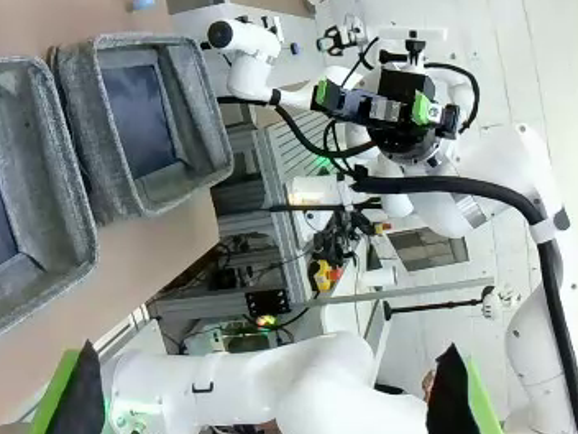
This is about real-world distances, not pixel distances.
Pixel [202, 382] and pixel [462, 429] are 78.1 centimetres apart.
Pixel [281, 288] and pixel [45, 206] are 149.7 centimetres apart.
Pixel [194, 97] and pixel [168, 336] are 168.6 centimetres apart.
In this photo, of pixel [45, 206] and pixel [462, 429], the more distant one is pixel [45, 206].
Of pixel [281, 288] and pixel [202, 382], the more distant from the viewpoint is pixel [281, 288].
Between pixel [168, 336] and pixel [194, 97], the one closer to the camera is pixel [194, 97].
